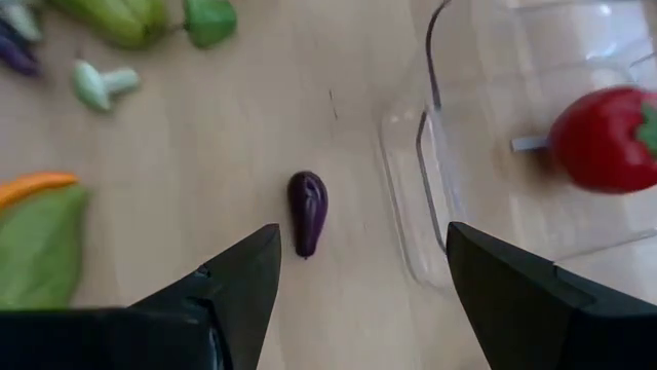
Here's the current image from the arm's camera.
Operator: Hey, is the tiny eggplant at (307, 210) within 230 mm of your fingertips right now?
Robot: yes
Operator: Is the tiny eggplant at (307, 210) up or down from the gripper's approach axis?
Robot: down
